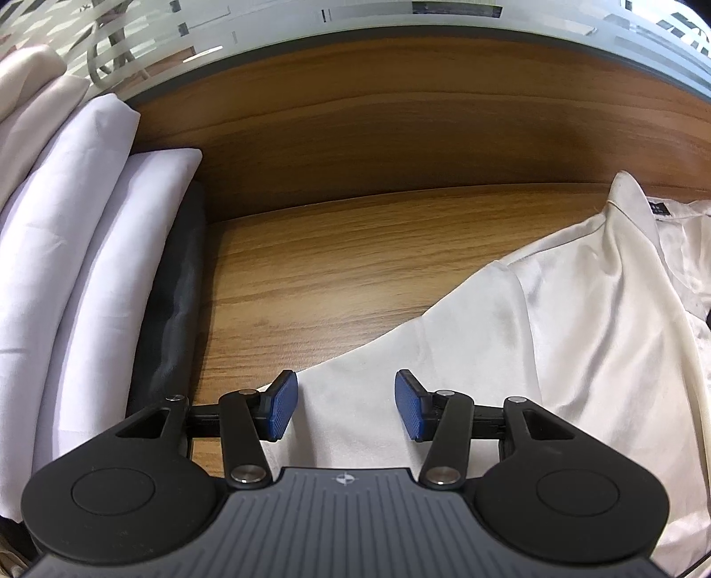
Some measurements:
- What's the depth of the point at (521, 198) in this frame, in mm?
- 235 mm
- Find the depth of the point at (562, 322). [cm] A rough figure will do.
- 16 cm
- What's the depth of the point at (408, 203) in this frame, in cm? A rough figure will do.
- 25 cm
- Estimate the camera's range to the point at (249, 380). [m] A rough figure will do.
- 0.18 m
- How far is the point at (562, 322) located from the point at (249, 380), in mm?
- 184 mm
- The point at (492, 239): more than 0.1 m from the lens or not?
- yes
